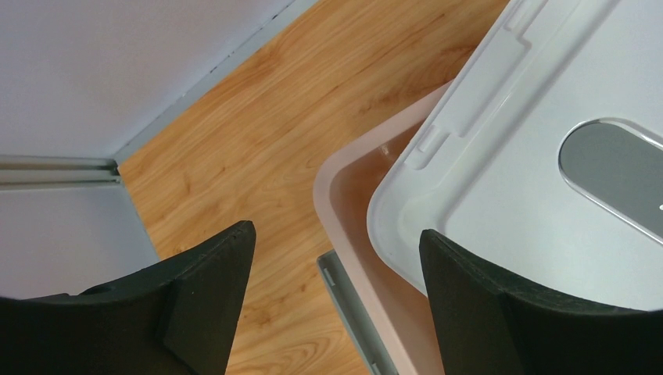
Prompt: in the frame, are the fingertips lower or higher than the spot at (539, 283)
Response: higher

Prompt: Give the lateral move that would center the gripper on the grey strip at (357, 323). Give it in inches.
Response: 0.6in to the right

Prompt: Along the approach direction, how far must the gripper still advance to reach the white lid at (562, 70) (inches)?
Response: 2.6in

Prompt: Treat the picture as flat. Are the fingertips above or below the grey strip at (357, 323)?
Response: above

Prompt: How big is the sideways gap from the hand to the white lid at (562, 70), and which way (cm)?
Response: 10.6cm to the right

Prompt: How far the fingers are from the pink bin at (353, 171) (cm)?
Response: 8.0cm

